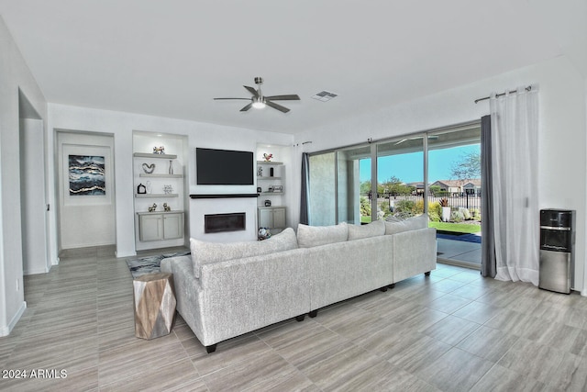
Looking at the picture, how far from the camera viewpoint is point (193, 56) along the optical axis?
132 inches

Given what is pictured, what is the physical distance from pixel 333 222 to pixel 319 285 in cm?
458

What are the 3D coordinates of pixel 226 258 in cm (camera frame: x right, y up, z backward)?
(-55, -51, -228)

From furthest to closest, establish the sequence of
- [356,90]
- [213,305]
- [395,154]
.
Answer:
[395,154] > [356,90] > [213,305]

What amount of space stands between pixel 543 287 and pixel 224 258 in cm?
384

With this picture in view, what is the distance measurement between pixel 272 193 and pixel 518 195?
5794mm

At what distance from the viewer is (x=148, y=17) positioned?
2.60m

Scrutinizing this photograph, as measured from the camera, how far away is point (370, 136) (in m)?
5.90

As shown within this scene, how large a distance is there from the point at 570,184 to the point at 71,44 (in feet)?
19.6

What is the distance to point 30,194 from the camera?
435 centimetres

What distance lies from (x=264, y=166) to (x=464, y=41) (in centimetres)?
596

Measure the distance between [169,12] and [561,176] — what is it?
15.6 feet

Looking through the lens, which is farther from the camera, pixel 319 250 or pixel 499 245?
pixel 499 245

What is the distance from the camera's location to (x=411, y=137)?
5.19 meters

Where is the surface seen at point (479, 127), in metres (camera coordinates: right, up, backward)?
(2.85, 1.06, -4.29)

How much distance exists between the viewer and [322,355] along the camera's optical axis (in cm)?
212

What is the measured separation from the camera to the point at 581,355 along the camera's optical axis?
2.09 meters

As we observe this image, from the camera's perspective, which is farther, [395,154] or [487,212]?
[395,154]

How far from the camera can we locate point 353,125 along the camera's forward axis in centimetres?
630

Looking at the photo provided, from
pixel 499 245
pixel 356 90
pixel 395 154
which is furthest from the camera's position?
pixel 395 154

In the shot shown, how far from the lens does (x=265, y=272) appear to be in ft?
7.73

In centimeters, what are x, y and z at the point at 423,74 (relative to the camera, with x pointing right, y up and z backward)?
(184, 172, -396)

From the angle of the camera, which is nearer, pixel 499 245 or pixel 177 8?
pixel 177 8
